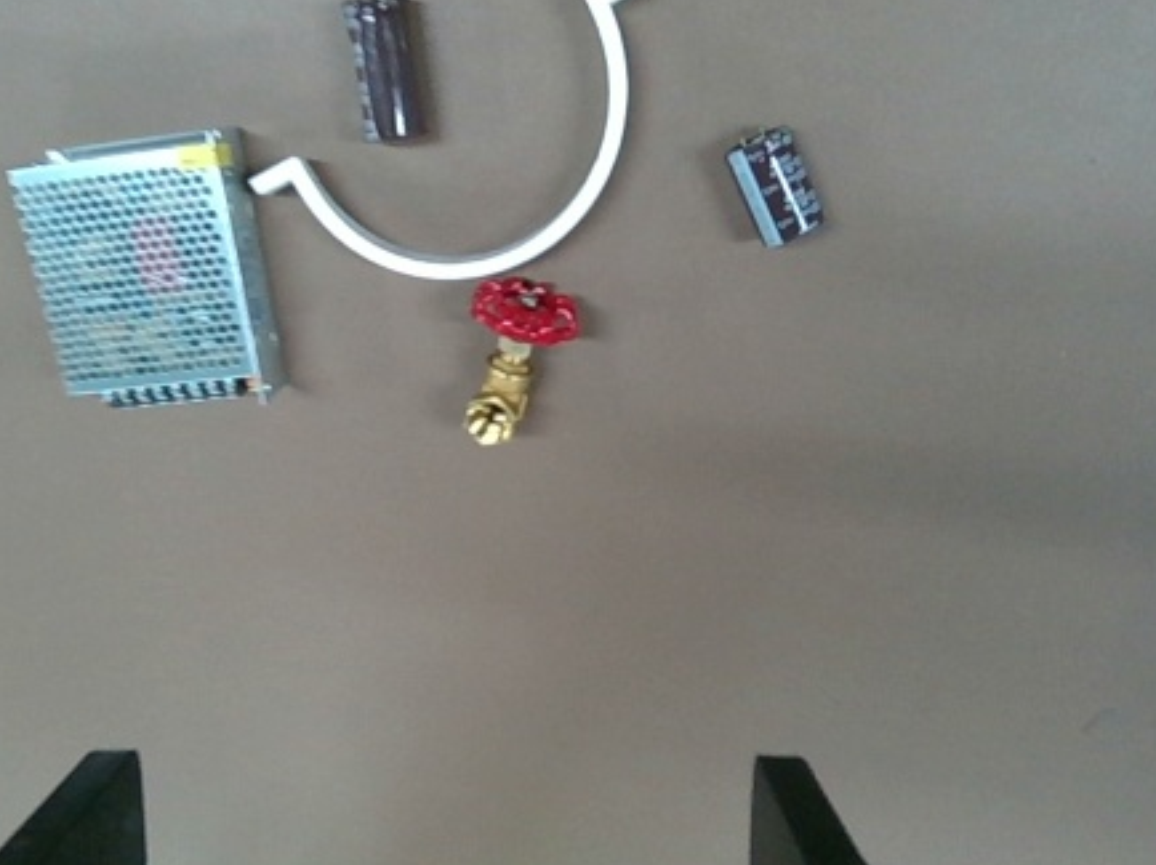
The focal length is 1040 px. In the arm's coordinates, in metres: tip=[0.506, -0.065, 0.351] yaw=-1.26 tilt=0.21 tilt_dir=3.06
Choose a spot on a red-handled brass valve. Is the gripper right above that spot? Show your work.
Red-handled brass valve: pixel (518, 342)
Spot straight below the gripper: (550, 340)
Offset right in the picture ≈ -0.013 m
Offset up in the picture ≈ 0.005 m
Picture right, in the arm's axes = (cos(yaw), sin(yaw)) = (cos(-1.26), sin(-1.26)) = (0.306, -0.952)
Picture up, in the arm's axes = (-sin(yaw), cos(yaw)) = (0.952, 0.306)
Move = offset right × picture right + offset up × picture up = -0.013 × (0.306, -0.952) + 0.005 × (0.952, 0.306) = (0.001, 0.014) m
Goal = tip + move = (0.506, -0.065) + (0.001, 0.014) = (0.507, -0.051) m
Distance to move = √(0.001² + 0.014²) = 0.014 m
Lined up (within 0.02 m)? 0.014 < 0.02, so yes
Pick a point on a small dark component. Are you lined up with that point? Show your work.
Small dark component: pixel (776, 187)
Spot straight below the gripper: (550, 340)
Offset right in the picture ≈ 0.102 m
Offset up in the picture ≈ 0.074 m
Picture right, in the arm's axes = (cos(yaw), sin(yaw)) = (cos(-1.26), sin(-1.26)) = (0.306, -0.952)
Picture up, in the arm's axes = (-sin(yaw), cos(yaw)) = (0.952, 0.306)
Move = offset right × picture right + offset up × picture up = 0.102 × (0.306, -0.952) + 0.074 × (0.952, 0.306) = (0.102, -0.074) m
Goal = tip + move = (0.506, -0.065) + (0.102, -0.074) = (0.608, -0.139) m
Distance to move = √(0.102² + (-0.074)²) = 0.126 m
Lined up (within 0.02 m)? 0.126 ≥ 0.02, so no
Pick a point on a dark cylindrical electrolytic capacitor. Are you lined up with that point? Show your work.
Dark cylindrical electrolytic capacitor: pixel (390, 67)
Spot straight below the gripper: (550, 340)
Offset right in the picture ≈ -0.068 m
Offset up in the picture ≈ 0.128 m
Picture right, in the arm's axes = (cos(yaw), sin(yaw)) = (cos(-1.26), sin(-1.26)) = (0.306, -0.952)
Picture up, in the arm's axes = (-sin(yaw), cos(yaw)) = (0.952, 0.306)
Move = offset right × picture right + offset up × picture up = -0.068 × (0.306, -0.952) + 0.128 × (0.952, 0.306) = (0.101, 0.104) m
Goal = tip + move = (0.506, -0.065) + (0.101, 0.104) = (0.607, 0.039) m
Distance to move = √(0.101² + 0.104²) = 0.145 m
Lined up (within 0.02 m)? 0.145 ≥ 0.02, so no
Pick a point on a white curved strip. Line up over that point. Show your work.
White curved strip: pixel (579, 203)
Spot straight below the gripper: (550, 340)
Offset right in the picture ≈ 0.014 m
Offset up in the picture ≈ 0.068 m
Picture right, in the arm's axes = (cos(yaw), sin(yaw)) = (cos(-1.26), sin(-1.26)) = (0.306, -0.952)
Picture up, in the arm's axes = (-sin(yaw), cos(yaw)) = (0.952, 0.306)
Move = offset right × picture right + offset up × picture up = 0.014 × (0.306, -0.952) + 0.068 × (0.952, 0.306) = (0.069, 0.007) m
Goal = tip + move = (0.506, -0.065) + (0.069, 0.007) = (0.575, -0.058) m
Distance to move = √(0.069² + 0.007²) = 0.069 m
Already lined up (within 0.02 m)? 0.069 ≥ 0.02, so no
